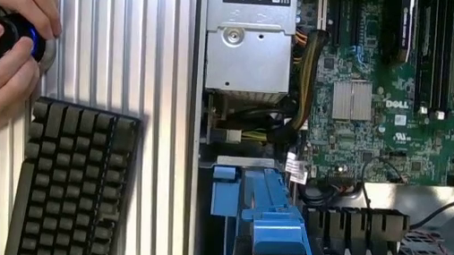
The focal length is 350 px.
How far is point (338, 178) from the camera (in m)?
0.411
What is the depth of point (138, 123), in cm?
41.7
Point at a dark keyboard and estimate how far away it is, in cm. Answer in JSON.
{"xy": [61, 216], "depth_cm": 41.0}
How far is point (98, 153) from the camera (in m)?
0.401
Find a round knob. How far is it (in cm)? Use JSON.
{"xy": [8, 37], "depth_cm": 38.1}
